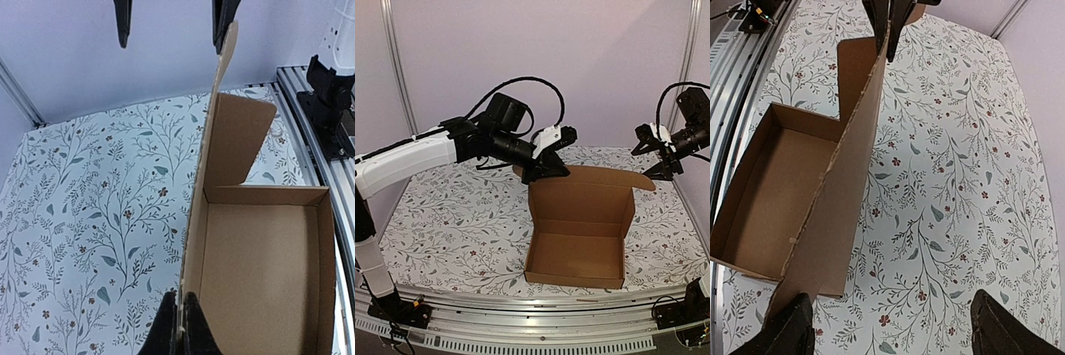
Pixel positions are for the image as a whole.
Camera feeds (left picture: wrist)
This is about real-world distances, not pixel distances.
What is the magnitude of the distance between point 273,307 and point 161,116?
0.454 metres

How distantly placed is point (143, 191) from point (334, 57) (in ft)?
1.333

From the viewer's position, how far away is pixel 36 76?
590 mm

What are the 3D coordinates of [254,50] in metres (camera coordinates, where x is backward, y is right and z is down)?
(-0.560, 0.194, -0.319)

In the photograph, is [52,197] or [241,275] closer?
[241,275]

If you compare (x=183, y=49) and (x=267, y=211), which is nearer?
(x=267, y=211)

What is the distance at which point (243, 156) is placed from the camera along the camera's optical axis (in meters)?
0.276

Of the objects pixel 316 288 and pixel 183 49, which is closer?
pixel 316 288

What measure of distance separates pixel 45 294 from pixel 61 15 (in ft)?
1.948

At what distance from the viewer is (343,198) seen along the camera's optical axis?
37.4cm

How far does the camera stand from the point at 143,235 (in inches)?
16.38

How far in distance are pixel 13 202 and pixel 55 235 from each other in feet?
0.593

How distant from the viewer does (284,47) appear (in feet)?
1.789

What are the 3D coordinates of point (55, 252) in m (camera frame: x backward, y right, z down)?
(-0.428, -0.233, 0.143)

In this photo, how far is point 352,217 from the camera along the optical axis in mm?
351

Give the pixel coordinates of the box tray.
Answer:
(262, 273)

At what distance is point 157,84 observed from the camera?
64.7 centimetres

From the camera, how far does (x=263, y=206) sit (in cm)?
37.6
